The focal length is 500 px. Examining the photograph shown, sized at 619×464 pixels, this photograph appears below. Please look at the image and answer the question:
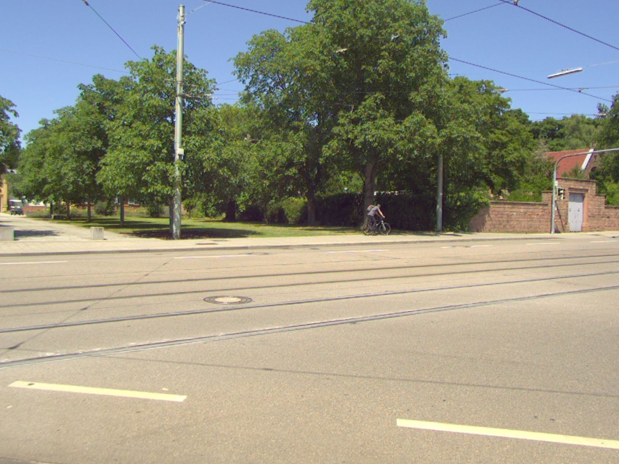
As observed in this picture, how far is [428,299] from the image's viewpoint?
800cm

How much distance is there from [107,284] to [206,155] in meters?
14.8

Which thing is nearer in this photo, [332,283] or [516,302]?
[516,302]

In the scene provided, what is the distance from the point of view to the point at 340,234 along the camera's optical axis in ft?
75.1

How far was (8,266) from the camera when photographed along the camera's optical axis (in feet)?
32.0

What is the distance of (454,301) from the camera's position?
314 inches

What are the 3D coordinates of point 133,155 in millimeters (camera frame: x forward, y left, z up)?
(21409, 7719, 3236)

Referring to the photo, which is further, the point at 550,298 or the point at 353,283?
the point at 353,283

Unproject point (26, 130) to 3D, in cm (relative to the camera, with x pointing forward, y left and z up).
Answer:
(5004, 2978, 1021)

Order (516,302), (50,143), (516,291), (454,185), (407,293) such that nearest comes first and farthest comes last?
(516,302) → (407,293) → (516,291) → (454,185) → (50,143)

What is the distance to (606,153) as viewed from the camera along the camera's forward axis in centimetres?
7649

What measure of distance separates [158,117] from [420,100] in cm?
1547

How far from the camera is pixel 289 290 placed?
8.25 meters

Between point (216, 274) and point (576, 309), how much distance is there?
6.08m

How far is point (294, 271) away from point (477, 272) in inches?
161

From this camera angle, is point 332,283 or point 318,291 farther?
point 332,283

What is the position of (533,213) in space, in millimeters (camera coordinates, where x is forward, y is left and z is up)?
(37338, -15633, 1329)

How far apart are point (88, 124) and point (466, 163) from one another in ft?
82.5

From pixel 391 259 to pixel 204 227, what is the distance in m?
13.6

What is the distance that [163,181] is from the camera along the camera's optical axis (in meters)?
21.7

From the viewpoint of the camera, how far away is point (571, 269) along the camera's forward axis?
1302 centimetres

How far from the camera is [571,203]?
40.7m

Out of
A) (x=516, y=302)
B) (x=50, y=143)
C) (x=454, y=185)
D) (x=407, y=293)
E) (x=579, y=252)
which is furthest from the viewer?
(x=50, y=143)
